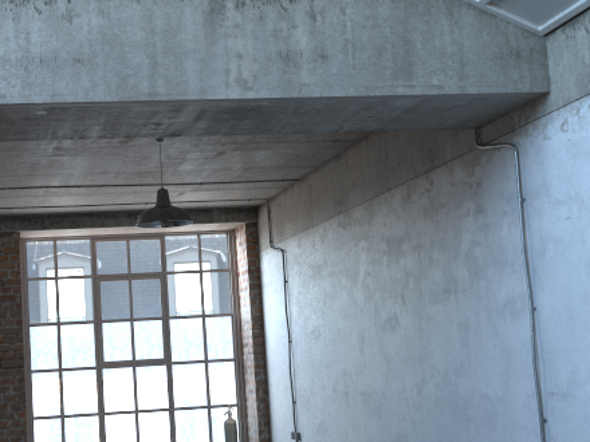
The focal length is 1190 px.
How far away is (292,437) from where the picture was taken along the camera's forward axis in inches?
543

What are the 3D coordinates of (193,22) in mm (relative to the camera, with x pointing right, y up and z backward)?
(-589, 1156, -6871)

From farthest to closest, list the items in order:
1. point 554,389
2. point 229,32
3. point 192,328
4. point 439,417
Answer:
point 192,328, point 439,417, point 554,389, point 229,32

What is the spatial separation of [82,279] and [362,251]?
222 inches

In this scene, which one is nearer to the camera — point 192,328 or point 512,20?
point 512,20

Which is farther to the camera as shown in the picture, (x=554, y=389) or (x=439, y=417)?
(x=439, y=417)

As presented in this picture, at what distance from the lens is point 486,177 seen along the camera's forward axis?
8338mm

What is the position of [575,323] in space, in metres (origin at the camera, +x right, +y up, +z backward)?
(1.65, -0.60, -7.18)

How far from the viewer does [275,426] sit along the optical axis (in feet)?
48.6

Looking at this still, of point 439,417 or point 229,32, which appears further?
point 439,417

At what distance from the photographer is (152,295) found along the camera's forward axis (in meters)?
15.7

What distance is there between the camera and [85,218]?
582 inches

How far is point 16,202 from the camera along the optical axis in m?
13.5

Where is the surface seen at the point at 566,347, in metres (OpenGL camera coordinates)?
(1.62, -0.76, -7.30)

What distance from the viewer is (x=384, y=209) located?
10.5m

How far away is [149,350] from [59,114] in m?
9.04

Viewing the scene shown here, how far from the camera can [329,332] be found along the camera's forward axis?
40.4ft

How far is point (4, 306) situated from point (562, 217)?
29.4 feet

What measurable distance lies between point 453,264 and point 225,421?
7.03 metres

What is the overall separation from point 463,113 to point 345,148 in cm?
374

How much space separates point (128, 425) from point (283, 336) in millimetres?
2710

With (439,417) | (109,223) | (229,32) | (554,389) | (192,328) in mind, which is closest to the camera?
(229,32)

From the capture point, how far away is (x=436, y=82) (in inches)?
283
